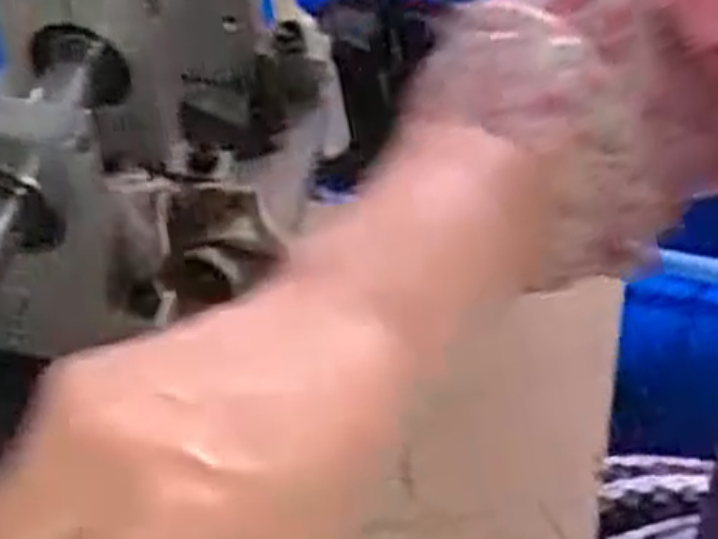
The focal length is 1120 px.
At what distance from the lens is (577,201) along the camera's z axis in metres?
0.327

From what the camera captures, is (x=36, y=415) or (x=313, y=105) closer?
(x=36, y=415)

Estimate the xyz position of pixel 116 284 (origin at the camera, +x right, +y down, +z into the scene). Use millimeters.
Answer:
(-82, 5, 372)

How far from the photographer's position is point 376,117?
812 mm

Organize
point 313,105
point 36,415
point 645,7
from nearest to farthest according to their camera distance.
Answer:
point 36,415 → point 645,7 → point 313,105

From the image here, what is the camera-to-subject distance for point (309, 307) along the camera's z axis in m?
0.273

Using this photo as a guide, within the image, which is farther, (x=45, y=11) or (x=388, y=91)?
(x=388, y=91)

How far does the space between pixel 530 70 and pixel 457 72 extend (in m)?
0.021

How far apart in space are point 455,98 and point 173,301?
0.395ft

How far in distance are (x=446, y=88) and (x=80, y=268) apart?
0.131m

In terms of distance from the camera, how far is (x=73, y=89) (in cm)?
39.5

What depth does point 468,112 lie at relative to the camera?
0.334 metres

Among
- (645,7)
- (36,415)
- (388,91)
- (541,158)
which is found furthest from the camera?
(388,91)

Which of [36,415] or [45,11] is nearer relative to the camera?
[36,415]

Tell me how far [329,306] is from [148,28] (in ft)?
0.515

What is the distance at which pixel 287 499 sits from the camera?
23.4 centimetres

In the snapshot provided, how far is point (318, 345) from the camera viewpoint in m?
0.262

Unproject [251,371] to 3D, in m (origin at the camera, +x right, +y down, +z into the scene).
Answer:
(-0.024, 0.023, 0.253)

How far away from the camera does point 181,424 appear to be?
9.32 inches

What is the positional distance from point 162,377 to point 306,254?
0.191 feet

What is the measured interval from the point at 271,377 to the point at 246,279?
0.528 feet

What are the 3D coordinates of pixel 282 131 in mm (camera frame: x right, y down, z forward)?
(-33, -60, 487)

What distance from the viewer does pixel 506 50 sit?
0.340 metres
